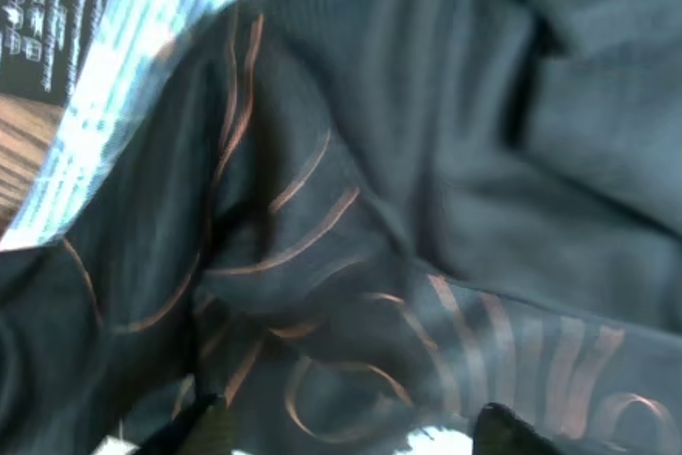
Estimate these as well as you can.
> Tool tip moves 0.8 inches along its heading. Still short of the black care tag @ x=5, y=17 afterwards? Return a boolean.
true
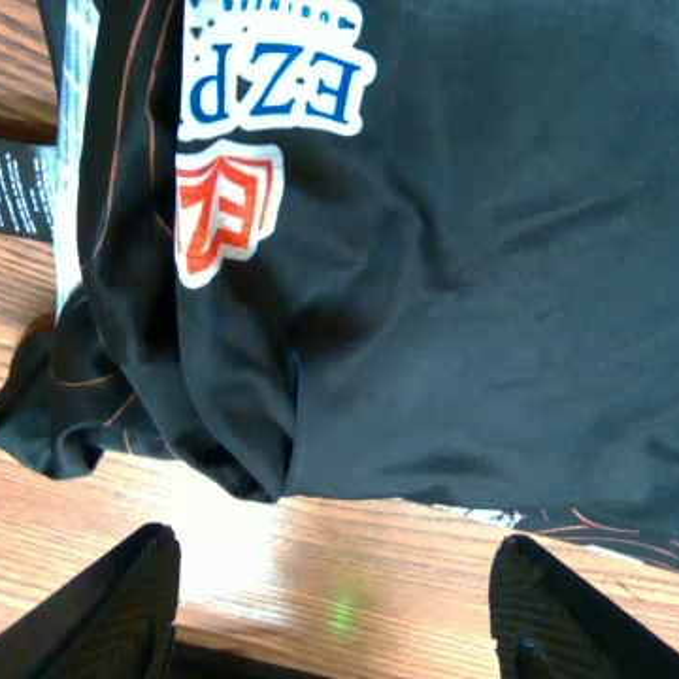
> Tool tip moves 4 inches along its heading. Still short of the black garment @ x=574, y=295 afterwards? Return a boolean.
false
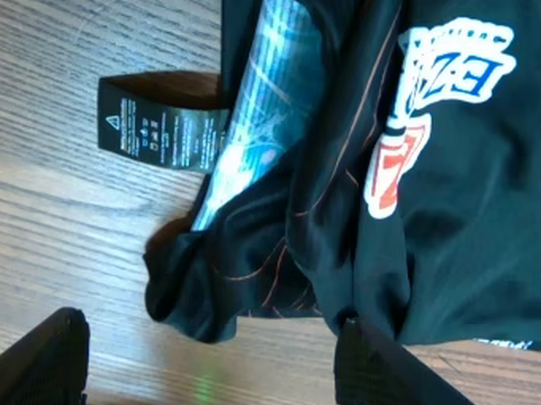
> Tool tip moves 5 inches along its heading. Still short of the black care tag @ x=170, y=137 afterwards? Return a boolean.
false
